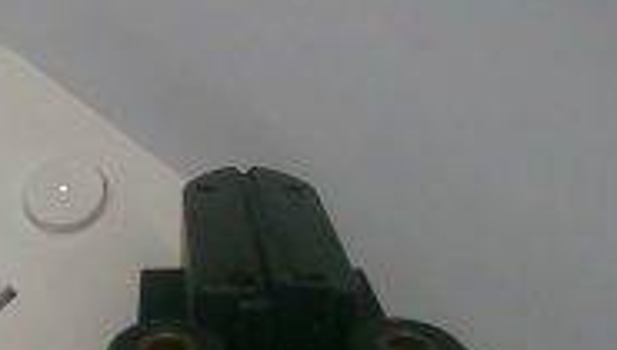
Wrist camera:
Say the depth of the round power button at (61, 195). (in millimeters) Just the number.
123
Distance between the spot at (515, 75) and the round power button at (61, 195) please
(in millimeters) Just the number.
120
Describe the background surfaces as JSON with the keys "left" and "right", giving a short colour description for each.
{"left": "plain off-white surface", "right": "plain grey surface"}
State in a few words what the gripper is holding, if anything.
Nothing; its jaws look closed and empty.
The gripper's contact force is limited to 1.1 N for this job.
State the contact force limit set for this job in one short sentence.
The contact force limit is 1.1 N.
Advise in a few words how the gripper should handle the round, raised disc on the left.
Press gently from above with closed jaws.
I'd like the distance from the camera to the spot at (401, 148). (in millimeters) Just the number.
178
